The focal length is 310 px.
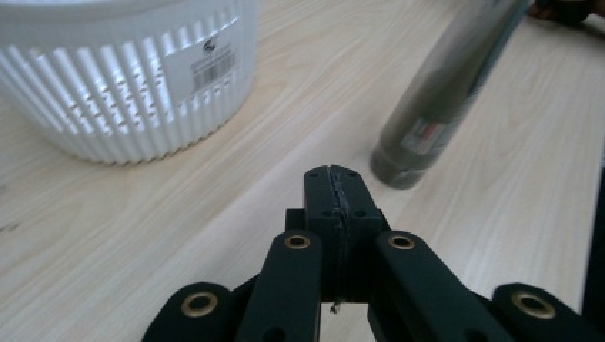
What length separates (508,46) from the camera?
1.100ft

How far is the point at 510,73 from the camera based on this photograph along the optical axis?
303 mm

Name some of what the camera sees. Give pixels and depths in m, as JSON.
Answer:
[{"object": "tube", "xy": [441, 91], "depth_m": 0.149}, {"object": "basket", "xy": [129, 70], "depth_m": 0.134}]

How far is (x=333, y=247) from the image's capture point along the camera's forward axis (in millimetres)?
82

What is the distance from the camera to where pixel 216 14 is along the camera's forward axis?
146 millimetres

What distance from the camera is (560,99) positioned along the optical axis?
0.288m

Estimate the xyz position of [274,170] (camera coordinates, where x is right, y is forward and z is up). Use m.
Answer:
(-0.017, 0.200, 0.000)

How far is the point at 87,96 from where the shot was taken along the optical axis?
0.455 ft

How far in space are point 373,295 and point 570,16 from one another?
1.571 ft

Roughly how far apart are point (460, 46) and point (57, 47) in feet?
0.546

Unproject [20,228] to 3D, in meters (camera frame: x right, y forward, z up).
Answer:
(-0.145, 0.159, -0.030)

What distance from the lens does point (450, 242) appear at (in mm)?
184

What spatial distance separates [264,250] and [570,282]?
7.01 inches

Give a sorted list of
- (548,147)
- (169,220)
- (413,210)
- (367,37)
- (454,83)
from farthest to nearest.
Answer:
(367,37), (548,147), (413,210), (169,220), (454,83)

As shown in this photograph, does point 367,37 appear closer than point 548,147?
No

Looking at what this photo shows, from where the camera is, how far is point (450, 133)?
0.538 ft

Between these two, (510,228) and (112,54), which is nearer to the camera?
(112,54)

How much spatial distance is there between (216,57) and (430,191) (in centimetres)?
15.6
